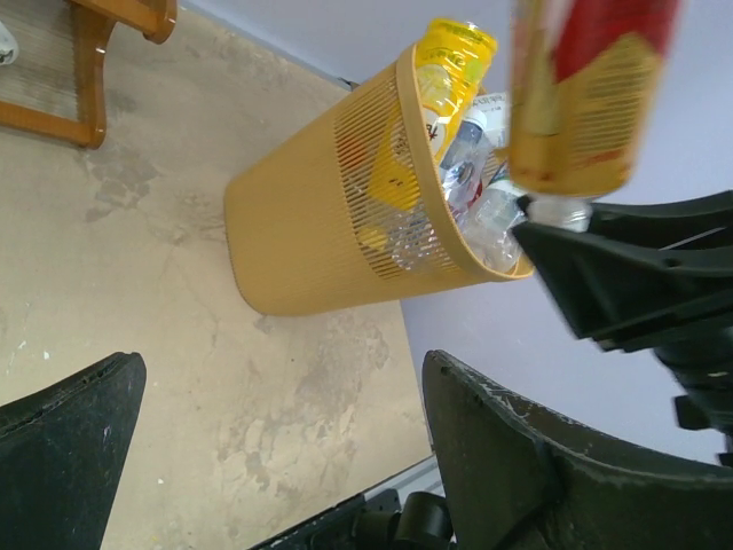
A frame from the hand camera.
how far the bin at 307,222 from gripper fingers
I estimate 39.1 cm.
